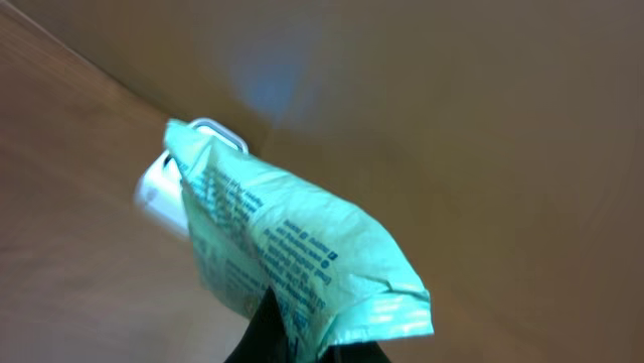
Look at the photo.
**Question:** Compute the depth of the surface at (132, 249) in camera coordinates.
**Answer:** 40.8cm

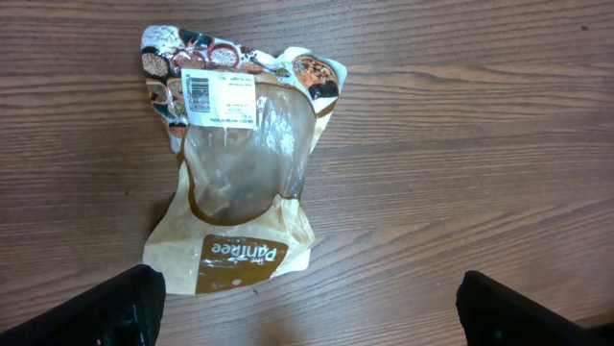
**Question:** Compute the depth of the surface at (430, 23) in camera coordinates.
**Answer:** 29.0cm

